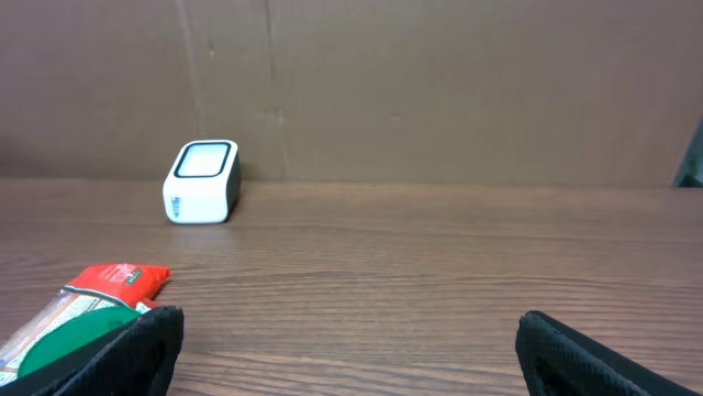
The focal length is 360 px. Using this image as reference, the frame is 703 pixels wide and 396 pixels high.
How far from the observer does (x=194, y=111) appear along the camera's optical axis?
0.613m

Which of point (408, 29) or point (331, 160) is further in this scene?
point (331, 160)

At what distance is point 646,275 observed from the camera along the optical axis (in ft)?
1.286

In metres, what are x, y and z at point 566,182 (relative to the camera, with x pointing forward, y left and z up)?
(0.601, -0.370, 0.024)

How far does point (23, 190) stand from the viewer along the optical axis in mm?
637

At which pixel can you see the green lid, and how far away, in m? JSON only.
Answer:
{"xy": [70, 330], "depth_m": 0.228}

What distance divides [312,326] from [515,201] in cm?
38.6

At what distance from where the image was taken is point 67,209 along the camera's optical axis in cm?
56.5

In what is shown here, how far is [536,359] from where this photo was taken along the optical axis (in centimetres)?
8.5

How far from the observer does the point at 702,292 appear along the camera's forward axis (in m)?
0.368

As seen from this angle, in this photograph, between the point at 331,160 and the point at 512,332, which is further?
the point at 331,160

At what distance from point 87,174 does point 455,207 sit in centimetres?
70.0

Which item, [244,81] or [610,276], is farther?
[244,81]

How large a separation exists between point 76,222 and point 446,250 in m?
0.535

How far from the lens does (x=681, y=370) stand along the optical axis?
287 millimetres

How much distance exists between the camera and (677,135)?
21.69 inches

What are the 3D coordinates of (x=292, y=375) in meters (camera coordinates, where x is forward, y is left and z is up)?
(0.287, 0.045, -0.145)

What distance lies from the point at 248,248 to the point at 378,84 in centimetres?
31.7
